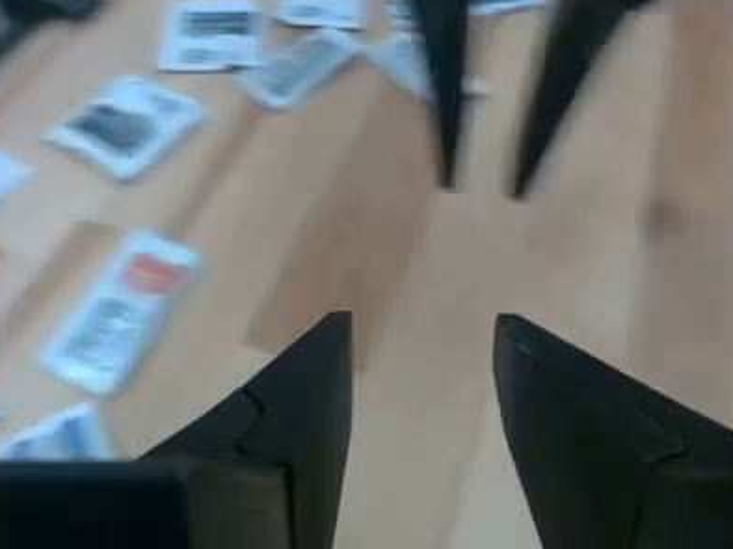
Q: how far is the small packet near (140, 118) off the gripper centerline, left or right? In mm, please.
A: 118 mm left
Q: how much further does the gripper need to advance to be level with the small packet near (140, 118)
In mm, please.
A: About 189 mm
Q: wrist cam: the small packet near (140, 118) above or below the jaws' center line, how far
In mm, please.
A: 7 mm up
